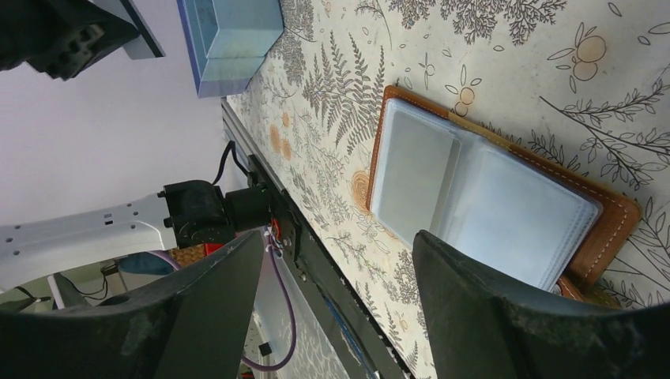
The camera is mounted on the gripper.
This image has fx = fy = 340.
From where the picture was taken, pixel (161, 320) is about 7 cm away.
The depth at pixel (459, 82) is 19 cm.
From the viewpoint of this photo, pixel (114, 227) is 41 cm away.
Pixel (176, 138) is more remote from the camera than pixel (626, 104) by 58 cm.
Pixel (429, 243) lies at roughly 12 cm from the camera.
Pixel (146, 107) appears at a camera distance of 64 cm.
